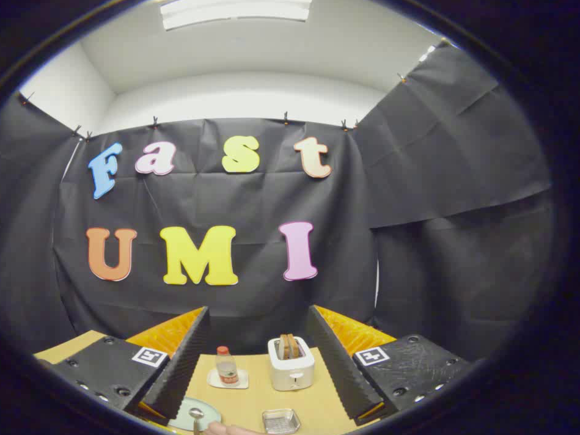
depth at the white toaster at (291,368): 36.6 cm
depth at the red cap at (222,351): 37.9 cm
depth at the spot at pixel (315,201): 97.1 cm
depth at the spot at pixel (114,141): 76.0 cm
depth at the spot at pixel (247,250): 85.2 cm
